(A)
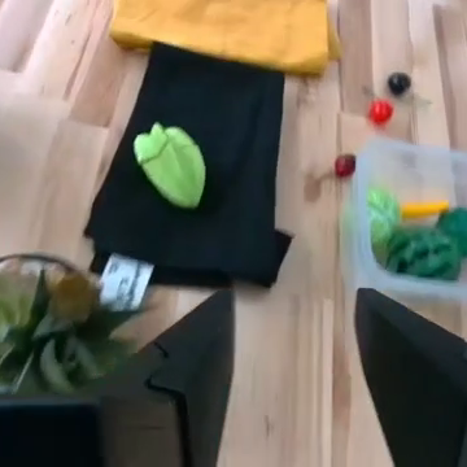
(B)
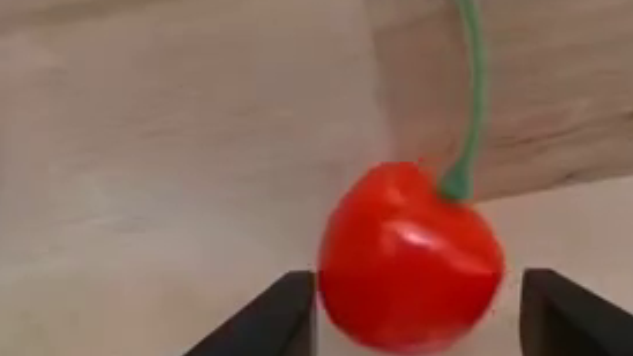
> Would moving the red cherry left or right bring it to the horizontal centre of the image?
left
